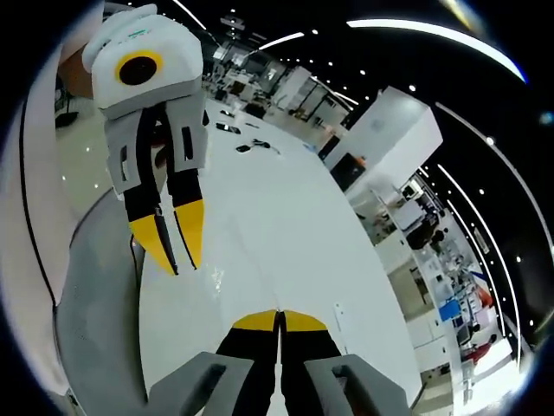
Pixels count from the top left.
Input: Find the distance between the long white table at pixel 277,208 and the camera. (Unit: feet)
Output: about 2.4 feet
Input: For this image, determine the depth of point 417,162. (Unit: feet)
Output: about 8.1 feet
Input: Need to know if point 180,141 is further from the camera than point 297,226.
Output: nope
